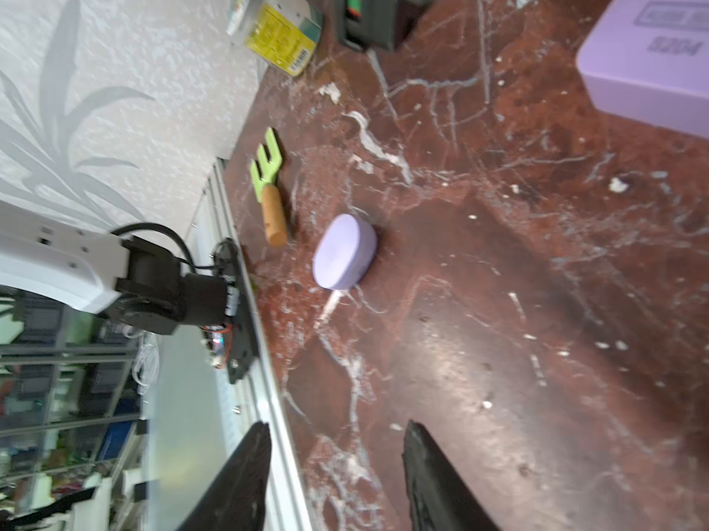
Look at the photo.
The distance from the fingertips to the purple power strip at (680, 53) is 170 millimeters.
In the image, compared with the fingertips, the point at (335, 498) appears lower.
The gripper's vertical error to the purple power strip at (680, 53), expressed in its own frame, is 100 millimeters up.
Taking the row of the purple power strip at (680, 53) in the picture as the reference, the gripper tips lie below it.
